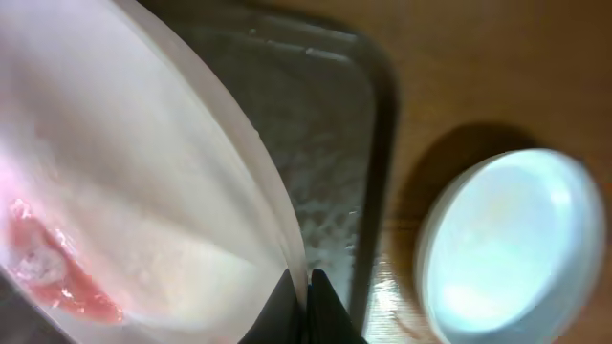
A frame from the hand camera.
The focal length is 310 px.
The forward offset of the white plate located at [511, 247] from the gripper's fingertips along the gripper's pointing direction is 6.1 in.
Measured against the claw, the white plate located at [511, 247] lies right.
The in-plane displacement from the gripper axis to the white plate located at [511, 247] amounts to 7.4 in right and 4.2 in down.
